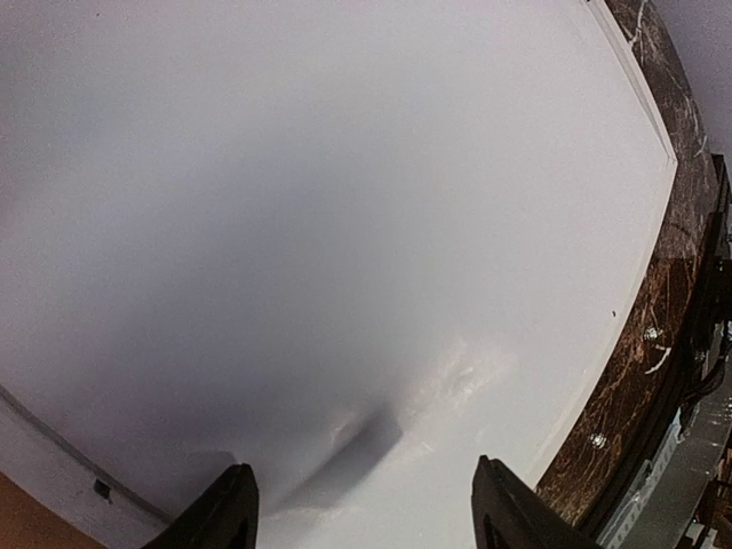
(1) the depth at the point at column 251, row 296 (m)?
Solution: around 0.100 m
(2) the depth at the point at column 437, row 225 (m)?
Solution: around 0.121 m
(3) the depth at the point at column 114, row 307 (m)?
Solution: around 0.084 m
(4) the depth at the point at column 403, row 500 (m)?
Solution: around 0.126 m
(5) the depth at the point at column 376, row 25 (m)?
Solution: around 0.109 m
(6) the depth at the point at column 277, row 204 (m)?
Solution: around 0.102 m
